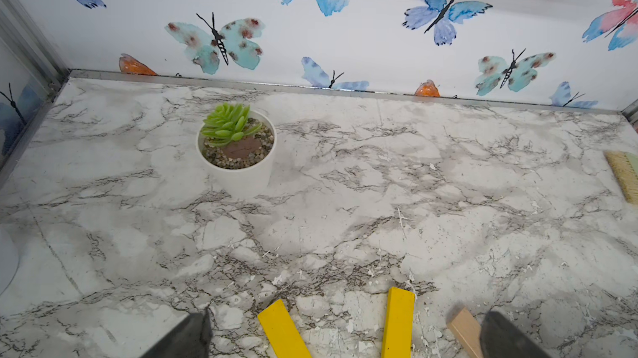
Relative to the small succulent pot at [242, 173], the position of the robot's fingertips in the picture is lower.
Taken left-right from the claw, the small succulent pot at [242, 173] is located 11.1 cm to the left.
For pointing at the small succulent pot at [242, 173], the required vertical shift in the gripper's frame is down.
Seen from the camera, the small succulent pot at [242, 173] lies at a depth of 32.1 cm.
